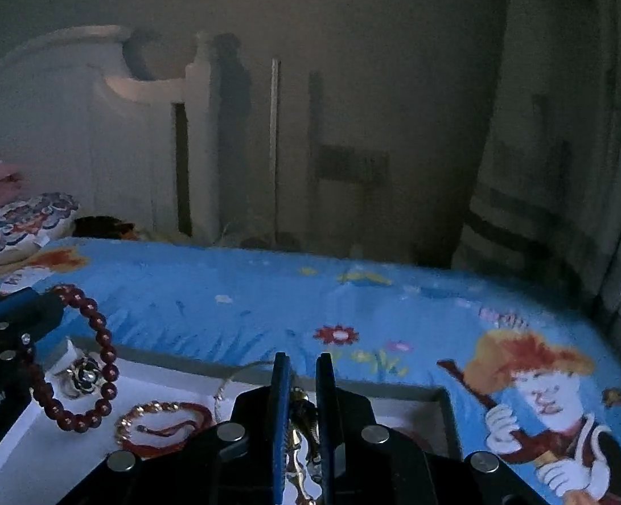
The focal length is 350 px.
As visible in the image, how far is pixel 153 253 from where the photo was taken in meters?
0.447

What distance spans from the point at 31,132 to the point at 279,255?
1123 mm

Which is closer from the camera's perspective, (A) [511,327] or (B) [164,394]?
(B) [164,394]

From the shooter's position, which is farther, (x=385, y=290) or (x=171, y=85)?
(x=171, y=85)

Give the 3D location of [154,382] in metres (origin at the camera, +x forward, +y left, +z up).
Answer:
(0.231, 0.117, -0.095)

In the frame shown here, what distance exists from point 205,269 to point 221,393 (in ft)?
0.763

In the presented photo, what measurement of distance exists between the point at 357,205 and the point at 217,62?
53.0 centimetres

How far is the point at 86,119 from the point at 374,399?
1.110 metres

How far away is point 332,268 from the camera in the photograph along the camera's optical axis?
0.440 meters

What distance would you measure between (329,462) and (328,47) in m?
0.900

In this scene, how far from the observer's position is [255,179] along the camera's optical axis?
2.999 feet

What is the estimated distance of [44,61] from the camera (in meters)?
0.790

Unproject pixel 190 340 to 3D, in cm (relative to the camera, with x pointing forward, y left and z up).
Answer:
(29.6, 10.8, -7.8)

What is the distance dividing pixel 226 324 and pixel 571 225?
0.554 meters

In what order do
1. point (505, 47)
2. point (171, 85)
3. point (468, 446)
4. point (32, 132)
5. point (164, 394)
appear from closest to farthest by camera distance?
1. point (468, 446)
2. point (164, 394)
3. point (505, 47)
4. point (171, 85)
5. point (32, 132)

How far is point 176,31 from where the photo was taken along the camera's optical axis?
78.7cm

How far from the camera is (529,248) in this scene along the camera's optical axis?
541mm

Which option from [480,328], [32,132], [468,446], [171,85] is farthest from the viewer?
[32,132]

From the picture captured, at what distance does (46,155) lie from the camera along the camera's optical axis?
92.2 cm

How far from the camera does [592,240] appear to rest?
38.0cm

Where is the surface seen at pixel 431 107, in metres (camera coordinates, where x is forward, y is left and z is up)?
(0.789, -0.299, 0.364)

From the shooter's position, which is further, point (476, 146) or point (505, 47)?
point (476, 146)

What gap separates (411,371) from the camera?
10.74 inches
